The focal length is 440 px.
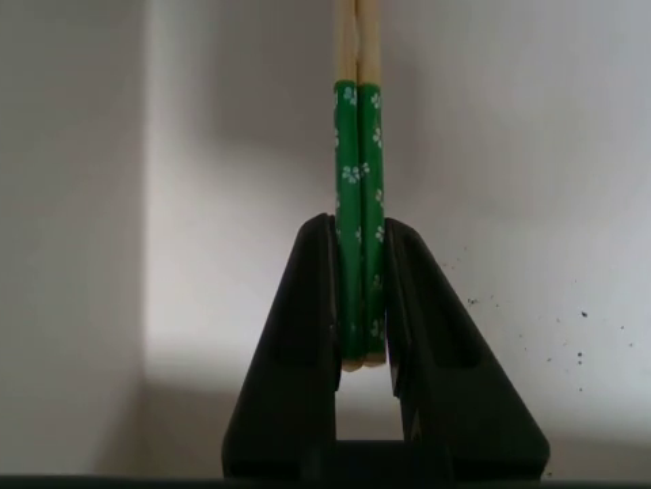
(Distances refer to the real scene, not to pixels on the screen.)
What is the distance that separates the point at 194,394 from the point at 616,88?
20.4 cm

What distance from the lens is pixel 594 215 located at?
161 mm

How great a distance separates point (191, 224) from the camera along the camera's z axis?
0.17 metres

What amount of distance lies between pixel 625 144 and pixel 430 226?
7.2cm

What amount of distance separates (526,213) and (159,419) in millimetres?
181

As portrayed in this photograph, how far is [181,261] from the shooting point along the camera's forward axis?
6.96 inches

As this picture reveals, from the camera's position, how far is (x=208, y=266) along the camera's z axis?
17.7 centimetres

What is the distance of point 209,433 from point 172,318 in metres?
0.06

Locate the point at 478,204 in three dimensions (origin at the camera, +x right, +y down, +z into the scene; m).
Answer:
(0.057, -0.015, 0.165)

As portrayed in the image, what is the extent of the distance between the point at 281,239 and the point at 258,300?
0.03m

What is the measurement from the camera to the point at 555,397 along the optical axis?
7.30 inches

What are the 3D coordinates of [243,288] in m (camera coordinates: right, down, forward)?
(-0.034, 0.018, 0.180)

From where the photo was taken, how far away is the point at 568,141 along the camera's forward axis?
0.504 ft

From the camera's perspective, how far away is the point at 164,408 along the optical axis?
0.20 metres

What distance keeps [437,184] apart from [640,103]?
0.07 m

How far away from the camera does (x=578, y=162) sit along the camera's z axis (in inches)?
6.12

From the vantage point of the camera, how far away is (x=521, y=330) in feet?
0.59

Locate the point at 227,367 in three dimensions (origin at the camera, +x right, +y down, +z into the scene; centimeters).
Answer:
(-4.3, 5.4, 19.2)
